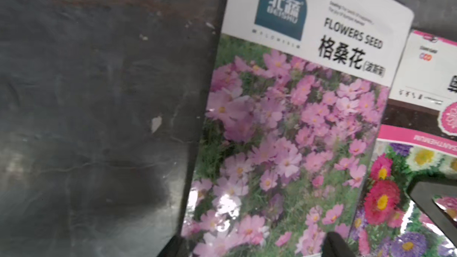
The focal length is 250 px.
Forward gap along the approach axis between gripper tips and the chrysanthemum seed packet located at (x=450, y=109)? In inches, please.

Around 3 in to go.

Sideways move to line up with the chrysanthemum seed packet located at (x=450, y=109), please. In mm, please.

Best guess: 129 mm to the right.

